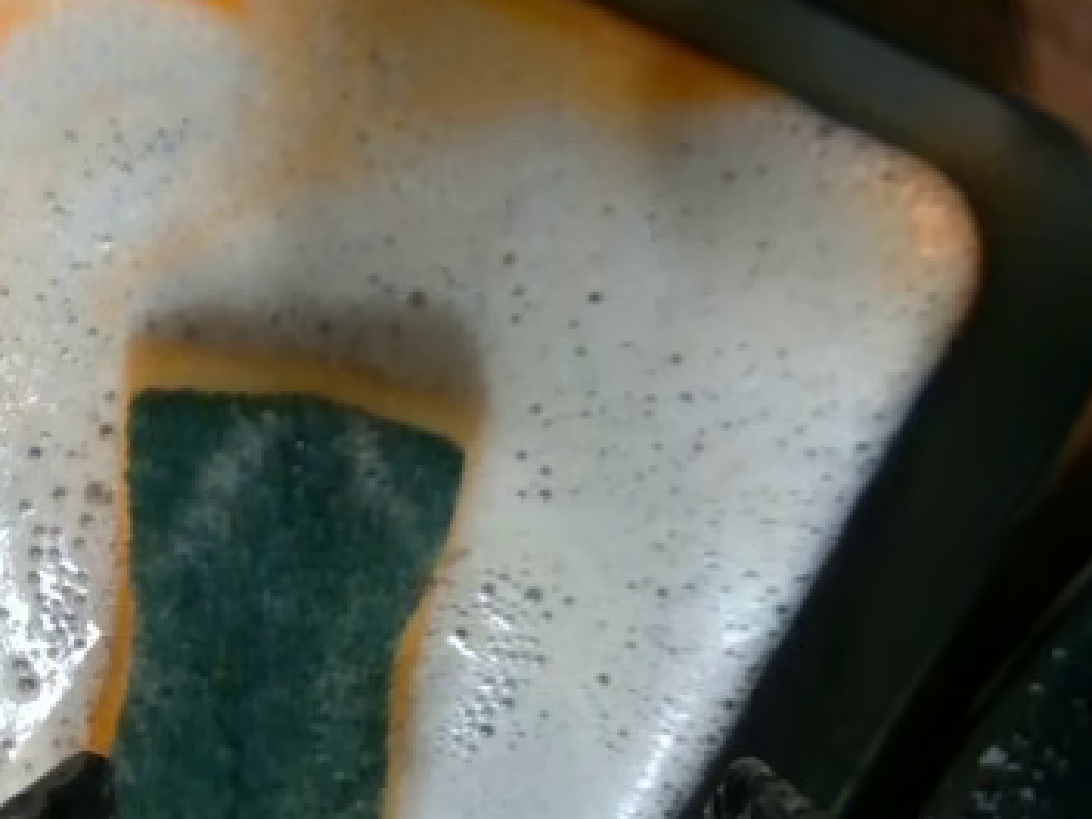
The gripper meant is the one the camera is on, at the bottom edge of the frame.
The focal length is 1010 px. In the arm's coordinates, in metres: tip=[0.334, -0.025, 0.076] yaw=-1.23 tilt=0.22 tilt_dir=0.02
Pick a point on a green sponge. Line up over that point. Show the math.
Green sponge: at (293, 488)
Spot straight below the gripper: (380, 557)
Offset right in the image ≈ -0.014 m
Offset up in the image ≈ 0.012 m
Image right, in the arm's axes = (cos(yaw), sin(yaw)) = (cos(-1.23), sin(-1.23)) = (0.334, -0.942)
Image up, in the arm's axes = (-sin(yaw), cos(yaw)) = (0.942, 0.334)
Move = offset right · image right + offset up · image up = -0.014 · (0.334, -0.942) + 0.012 · (0.942, 0.334) = (0.007, 0.017) m
Goal = tip + move = (0.334, -0.025) + (0.007, 0.017) = (0.341, -0.008) m
Length of the move = √(0.007² + 0.017²) = 0.018 m
Lined up already (within 0.02 m)? 0.018 < 0.02, so yes
